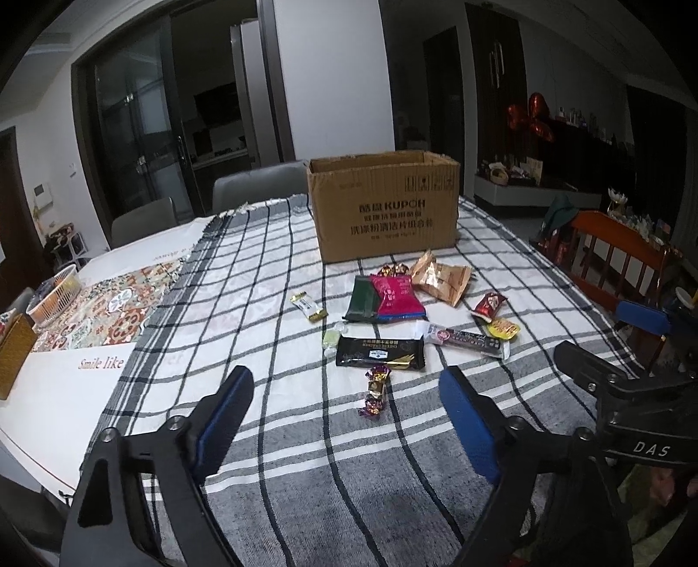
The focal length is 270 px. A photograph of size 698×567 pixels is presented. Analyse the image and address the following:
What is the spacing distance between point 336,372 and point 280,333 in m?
0.095

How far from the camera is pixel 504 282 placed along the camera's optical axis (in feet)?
1.152

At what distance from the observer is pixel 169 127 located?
1.168m

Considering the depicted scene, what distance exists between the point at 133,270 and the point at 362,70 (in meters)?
1.470

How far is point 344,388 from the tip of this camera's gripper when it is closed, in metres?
0.132

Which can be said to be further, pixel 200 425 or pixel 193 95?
pixel 193 95

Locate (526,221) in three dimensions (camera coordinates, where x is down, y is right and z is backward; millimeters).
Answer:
(-759, 1815, -2178)

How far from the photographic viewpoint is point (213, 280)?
0.444m

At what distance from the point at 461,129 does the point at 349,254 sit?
2.819 m

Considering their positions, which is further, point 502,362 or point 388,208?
point 388,208

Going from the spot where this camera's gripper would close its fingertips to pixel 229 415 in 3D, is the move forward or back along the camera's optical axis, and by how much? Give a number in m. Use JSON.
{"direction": "back", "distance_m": 0.048}

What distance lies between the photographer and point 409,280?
0.331m

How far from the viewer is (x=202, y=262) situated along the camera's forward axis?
51.2 centimetres

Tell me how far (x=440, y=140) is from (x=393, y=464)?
357.5 cm

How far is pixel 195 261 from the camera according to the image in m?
0.525

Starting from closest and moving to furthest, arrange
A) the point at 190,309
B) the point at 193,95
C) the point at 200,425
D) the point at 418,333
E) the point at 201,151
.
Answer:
1. the point at 200,425
2. the point at 418,333
3. the point at 190,309
4. the point at 193,95
5. the point at 201,151

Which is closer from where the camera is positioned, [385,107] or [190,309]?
[190,309]

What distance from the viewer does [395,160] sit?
46.7 cm

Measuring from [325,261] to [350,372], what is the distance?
0.708ft

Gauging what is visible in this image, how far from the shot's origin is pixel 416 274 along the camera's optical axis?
0.351 meters

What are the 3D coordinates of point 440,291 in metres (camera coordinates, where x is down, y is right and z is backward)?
(-0.007, 0.120, -0.328)

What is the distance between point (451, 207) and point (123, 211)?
216.9 cm

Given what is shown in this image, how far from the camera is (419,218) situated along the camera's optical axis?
0.398 metres

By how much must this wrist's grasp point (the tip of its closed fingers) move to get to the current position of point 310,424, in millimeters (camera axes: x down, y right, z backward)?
(81, -32, -92)

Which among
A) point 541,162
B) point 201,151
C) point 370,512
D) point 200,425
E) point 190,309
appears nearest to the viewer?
point 200,425

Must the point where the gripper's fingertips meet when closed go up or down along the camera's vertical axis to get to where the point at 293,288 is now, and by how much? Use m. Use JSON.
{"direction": "up", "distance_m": 0.046}

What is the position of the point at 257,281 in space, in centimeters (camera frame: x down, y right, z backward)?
(-2.4, -14.4, -42.1)
